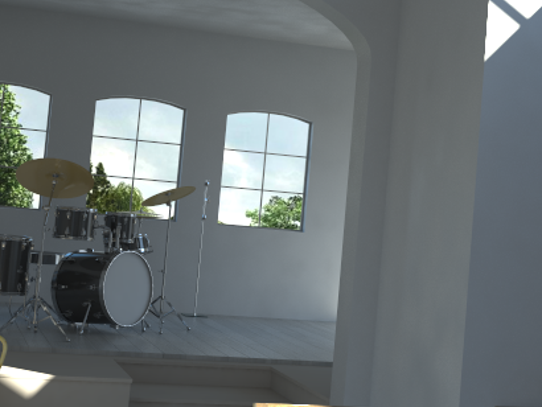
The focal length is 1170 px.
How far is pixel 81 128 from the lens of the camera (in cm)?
1191

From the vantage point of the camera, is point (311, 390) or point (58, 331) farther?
point (58, 331)

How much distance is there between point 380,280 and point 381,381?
61cm

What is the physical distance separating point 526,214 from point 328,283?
6.57 meters

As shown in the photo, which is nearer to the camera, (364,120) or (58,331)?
(364,120)

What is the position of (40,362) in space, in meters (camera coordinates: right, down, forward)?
(-1.55, 1.07, 7.99)

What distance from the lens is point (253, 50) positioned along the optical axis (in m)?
12.4

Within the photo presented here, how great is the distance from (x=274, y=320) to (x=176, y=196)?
2.29 meters

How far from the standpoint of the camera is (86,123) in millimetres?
11928

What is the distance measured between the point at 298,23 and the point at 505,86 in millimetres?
5283

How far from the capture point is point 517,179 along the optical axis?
6.14 meters

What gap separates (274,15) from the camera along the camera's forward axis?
1085 cm

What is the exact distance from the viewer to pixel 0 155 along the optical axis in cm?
1181

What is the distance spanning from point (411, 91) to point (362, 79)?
462mm

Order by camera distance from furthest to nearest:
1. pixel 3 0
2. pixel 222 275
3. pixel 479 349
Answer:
pixel 222 275 → pixel 3 0 → pixel 479 349

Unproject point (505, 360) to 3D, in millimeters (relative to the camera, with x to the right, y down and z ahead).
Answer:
(1219, 810, 6129)

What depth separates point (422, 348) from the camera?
6.57 metres

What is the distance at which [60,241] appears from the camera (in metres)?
11.9

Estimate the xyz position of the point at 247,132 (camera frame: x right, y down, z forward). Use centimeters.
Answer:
(-25, -76, 1248)

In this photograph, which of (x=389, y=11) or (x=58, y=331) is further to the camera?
(x=58, y=331)

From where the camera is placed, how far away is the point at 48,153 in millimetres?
11826

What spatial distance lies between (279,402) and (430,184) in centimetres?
229

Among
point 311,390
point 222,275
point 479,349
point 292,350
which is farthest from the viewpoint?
point 222,275
